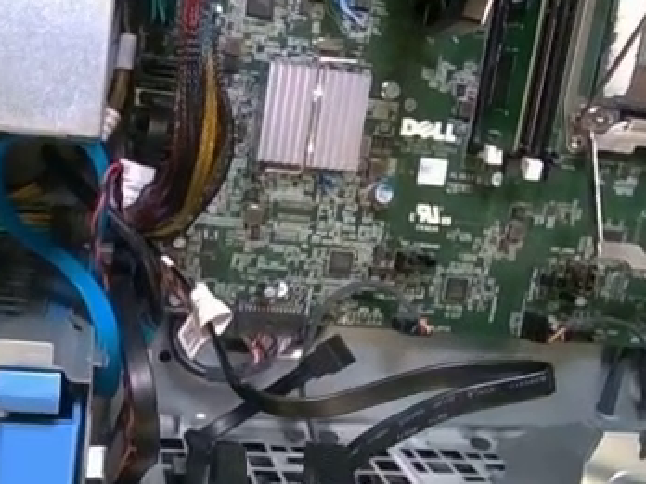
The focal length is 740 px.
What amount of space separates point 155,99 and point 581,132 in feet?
0.632

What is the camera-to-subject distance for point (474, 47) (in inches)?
12.87

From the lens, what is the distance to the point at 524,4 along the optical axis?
309mm

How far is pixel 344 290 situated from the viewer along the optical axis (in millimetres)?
332

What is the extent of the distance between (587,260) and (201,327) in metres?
0.216

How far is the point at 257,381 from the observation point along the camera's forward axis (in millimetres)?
328

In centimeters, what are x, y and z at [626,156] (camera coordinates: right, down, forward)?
(13.9, -4.0, 36.2)

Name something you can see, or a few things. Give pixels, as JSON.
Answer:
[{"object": "black wires", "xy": [440, 397]}]

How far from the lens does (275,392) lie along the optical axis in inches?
12.62

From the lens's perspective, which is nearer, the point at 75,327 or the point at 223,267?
the point at 75,327

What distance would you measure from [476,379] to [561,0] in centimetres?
19.3

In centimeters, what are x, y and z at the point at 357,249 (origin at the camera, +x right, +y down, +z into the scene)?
(1.4, 0.3, 33.3)

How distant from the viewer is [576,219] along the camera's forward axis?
0.362m

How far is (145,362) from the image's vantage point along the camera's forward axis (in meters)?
0.217

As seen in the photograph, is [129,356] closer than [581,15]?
Yes

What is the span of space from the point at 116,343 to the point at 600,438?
0.613ft

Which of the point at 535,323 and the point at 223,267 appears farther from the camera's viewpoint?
the point at 535,323

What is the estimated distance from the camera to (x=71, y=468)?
0.177m
